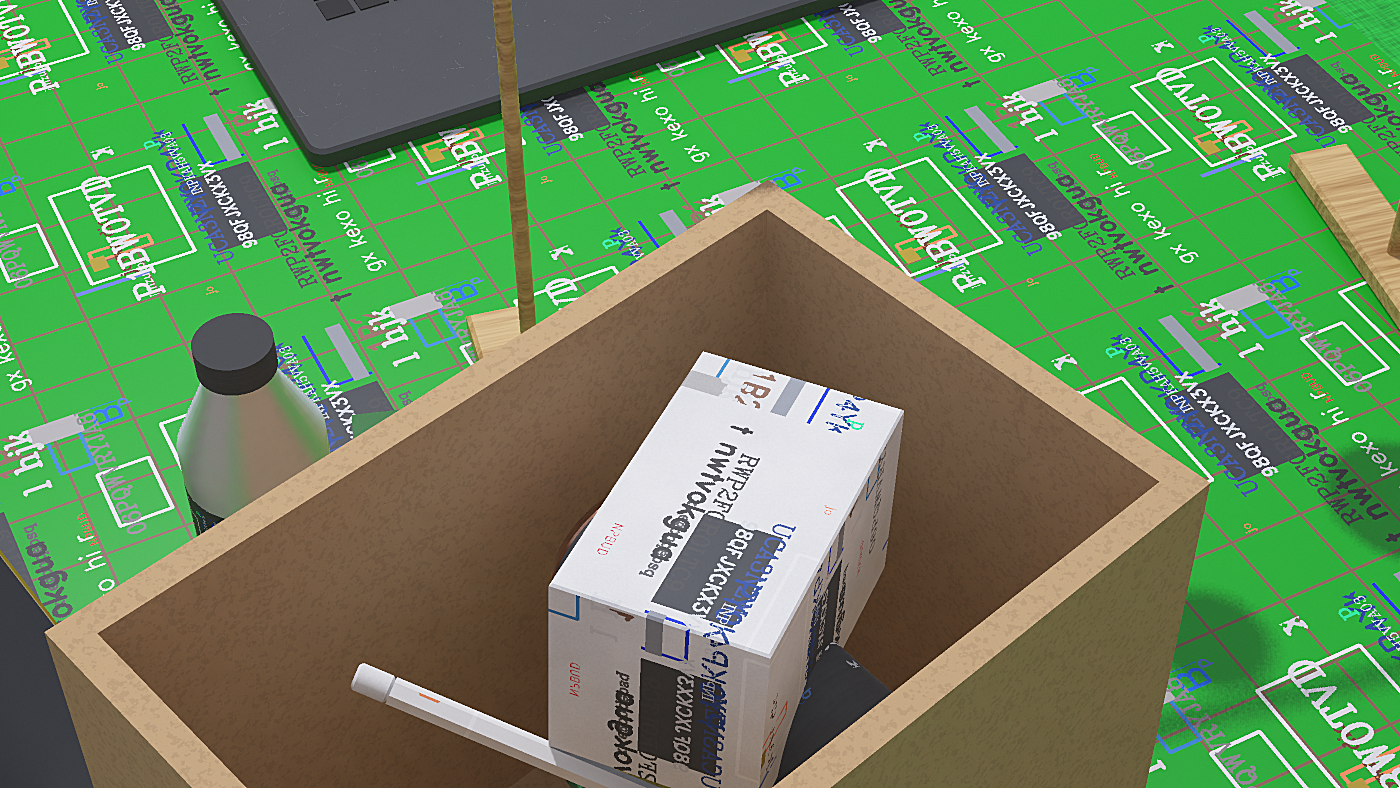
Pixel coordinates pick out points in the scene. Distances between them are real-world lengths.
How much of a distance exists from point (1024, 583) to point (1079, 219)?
36.8 cm

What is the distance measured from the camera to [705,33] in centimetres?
127.0

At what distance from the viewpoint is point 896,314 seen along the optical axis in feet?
2.724

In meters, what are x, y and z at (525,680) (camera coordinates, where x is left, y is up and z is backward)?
(0.065, -0.107, -0.915)

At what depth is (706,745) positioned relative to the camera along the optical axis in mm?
748

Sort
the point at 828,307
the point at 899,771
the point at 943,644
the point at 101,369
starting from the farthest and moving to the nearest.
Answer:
1. the point at 101,369
2. the point at 943,644
3. the point at 828,307
4. the point at 899,771

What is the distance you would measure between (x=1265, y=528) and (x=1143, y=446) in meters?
0.288

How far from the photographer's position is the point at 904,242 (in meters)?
1.172

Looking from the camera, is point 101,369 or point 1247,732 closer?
point 1247,732

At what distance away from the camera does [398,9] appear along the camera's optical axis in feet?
4.213

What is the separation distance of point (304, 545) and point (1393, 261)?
0.592 meters

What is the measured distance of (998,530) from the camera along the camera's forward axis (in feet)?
2.790

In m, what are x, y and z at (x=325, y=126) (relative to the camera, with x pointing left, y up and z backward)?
(0.187, 0.133, -1.217)

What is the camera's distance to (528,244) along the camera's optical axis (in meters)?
0.991

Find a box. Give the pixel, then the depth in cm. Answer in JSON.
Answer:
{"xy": [720, 576], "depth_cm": 73.6}

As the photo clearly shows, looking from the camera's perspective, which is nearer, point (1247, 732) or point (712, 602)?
point (712, 602)

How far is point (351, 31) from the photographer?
127.1cm

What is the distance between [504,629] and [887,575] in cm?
14.8
